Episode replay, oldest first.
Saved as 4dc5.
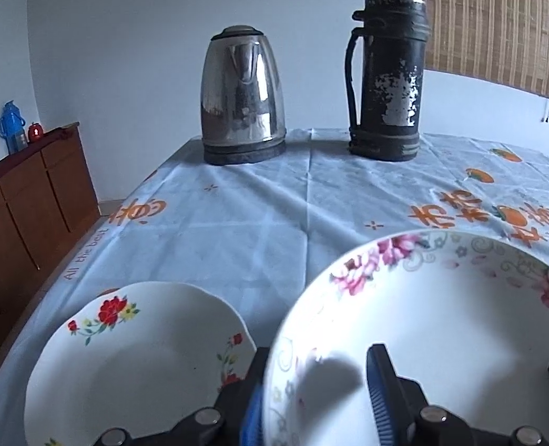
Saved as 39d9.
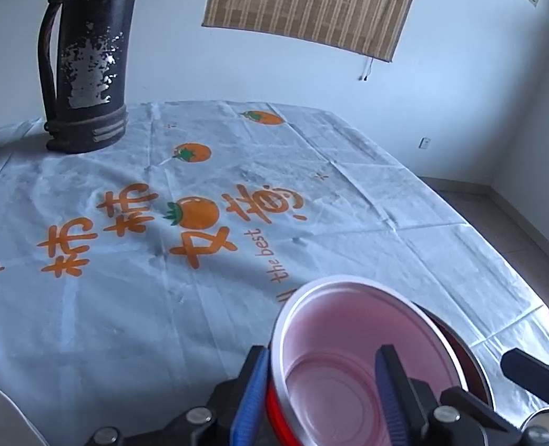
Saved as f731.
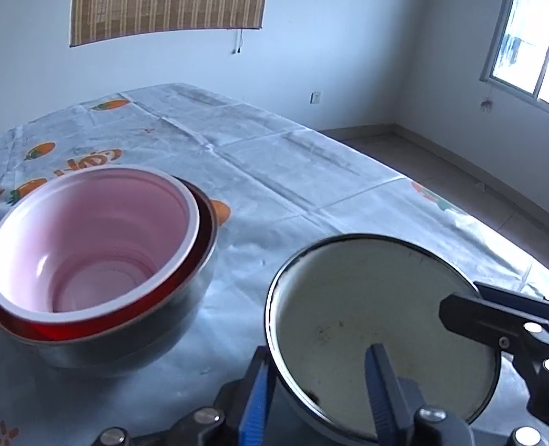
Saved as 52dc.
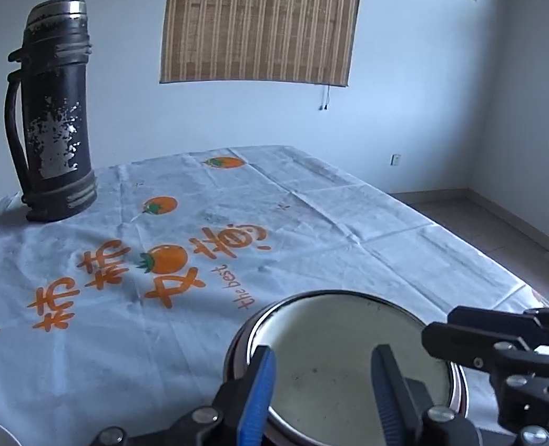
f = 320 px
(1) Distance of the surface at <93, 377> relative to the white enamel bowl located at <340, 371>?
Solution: approx. 17.9 cm
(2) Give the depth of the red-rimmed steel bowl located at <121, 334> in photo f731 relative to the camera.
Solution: approx. 10.1 cm
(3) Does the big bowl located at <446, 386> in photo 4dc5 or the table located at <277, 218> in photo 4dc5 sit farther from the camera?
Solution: the table
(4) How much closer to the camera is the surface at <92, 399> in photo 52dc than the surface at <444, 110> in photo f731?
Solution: 258.5 cm
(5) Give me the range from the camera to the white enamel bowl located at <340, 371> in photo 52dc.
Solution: approx. 16.8 cm
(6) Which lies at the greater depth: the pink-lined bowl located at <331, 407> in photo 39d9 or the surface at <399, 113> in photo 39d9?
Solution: the surface at <399, 113> in photo 39d9
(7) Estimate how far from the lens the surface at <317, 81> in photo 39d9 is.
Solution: approx. 179.4 cm
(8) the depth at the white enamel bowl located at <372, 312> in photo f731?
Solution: approx. 16.2 cm
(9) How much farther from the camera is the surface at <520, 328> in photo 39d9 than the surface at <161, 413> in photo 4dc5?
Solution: 8.5 cm
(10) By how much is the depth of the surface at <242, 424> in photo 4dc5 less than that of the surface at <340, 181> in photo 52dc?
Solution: 51.7 cm
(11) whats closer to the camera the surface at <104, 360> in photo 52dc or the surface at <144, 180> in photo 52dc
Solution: the surface at <104, 360> in photo 52dc
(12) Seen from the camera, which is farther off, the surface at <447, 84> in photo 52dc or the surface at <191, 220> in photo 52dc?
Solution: the surface at <447, 84> in photo 52dc
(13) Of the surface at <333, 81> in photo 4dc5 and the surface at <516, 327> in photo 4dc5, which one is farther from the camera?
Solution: the surface at <333, 81> in photo 4dc5
